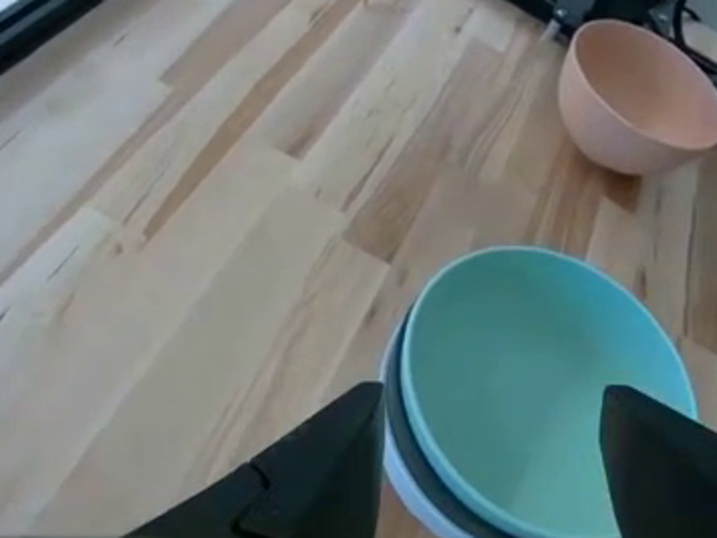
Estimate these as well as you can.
<question>Checking: how far is pixel (305, 111) from my camera right now? In meters, please.</question>
<answer>0.510 meters.</answer>
<question>Now find how far pixel (456, 214) is from pixel (214, 131). In meters, please.</question>
<answer>0.181 meters.</answer>
<question>Does pixel (214, 131) fall at a range of less than 0.2 meters from the camera? Return a boolean.</question>
<answer>False</answer>
<question>I need to know which is nearer the camera, pixel (544, 345) or pixel (669, 273).</question>
<answer>Pixel (544, 345).</answer>
<question>In three-dimensional space, how far apart are pixel (669, 273) and pixel (544, 345)? In meters, please.</question>
<answer>0.232 meters.</answer>
<question>Camera distance of pixel (456, 214)? In meters, please.</question>
<answer>0.491 meters.</answer>
<question>What's the depth of pixel (697, 335) in this frame? In meters, please.</question>
<answer>0.487 meters.</answer>
